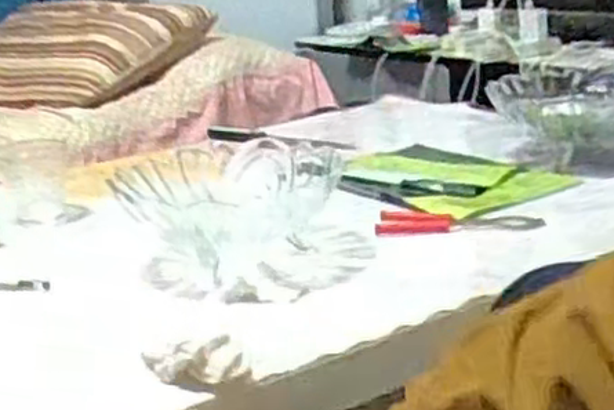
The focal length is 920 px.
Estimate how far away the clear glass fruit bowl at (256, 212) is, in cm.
92.7
